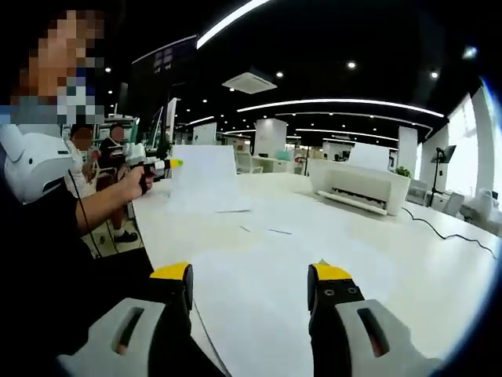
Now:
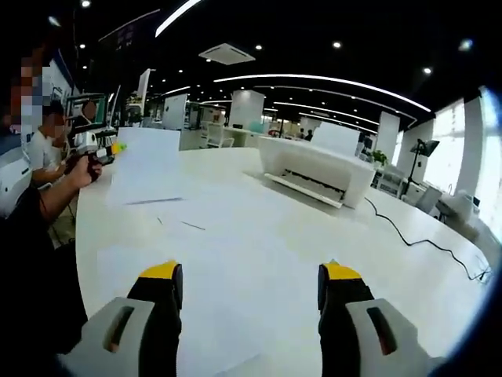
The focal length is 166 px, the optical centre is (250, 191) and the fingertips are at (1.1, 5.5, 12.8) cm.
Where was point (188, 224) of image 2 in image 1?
[273, 230]
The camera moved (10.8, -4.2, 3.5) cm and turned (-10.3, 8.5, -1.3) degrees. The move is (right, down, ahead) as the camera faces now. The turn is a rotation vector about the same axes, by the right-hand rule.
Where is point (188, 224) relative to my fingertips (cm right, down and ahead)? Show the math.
In image 1: (273, 230)
Lens distortion: too large to triangulate
Estimated depth ≈ 28.5 cm
Right of the camera ≈ -11.3 cm
Down from the camera ≈ 6.0 cm
From the fingertips = (right, down, depth) − fingertips = (-11.3, 6.0, 28.5) − (1.1, 5.5, 12.8) = (-12.4, 0.5, 15.7) cm
Between the fingers? no
